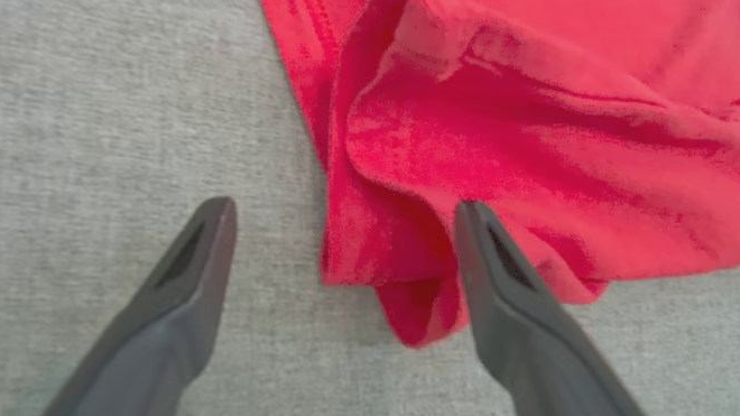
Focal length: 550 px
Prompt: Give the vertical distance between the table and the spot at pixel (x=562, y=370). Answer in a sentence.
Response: Its height is 2.9 inches.

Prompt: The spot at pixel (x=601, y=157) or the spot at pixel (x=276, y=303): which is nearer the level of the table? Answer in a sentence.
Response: It's the spot at pixel (x=276, y=303).

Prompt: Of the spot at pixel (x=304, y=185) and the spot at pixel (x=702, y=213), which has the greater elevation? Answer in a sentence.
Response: It's the spot at pixel (x=702, y=213).

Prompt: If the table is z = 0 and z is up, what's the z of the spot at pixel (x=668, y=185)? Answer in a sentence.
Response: It's 1.0 inches up.

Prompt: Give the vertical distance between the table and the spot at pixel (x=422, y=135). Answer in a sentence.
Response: Its height is 0.6 inches.

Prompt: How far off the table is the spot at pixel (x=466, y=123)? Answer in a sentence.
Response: It's 0.8 inches up.

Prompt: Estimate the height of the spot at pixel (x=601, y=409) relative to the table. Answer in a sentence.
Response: It's 3.1 inches up.

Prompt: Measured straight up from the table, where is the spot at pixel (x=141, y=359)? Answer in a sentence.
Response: Its height is 2.0 inches.

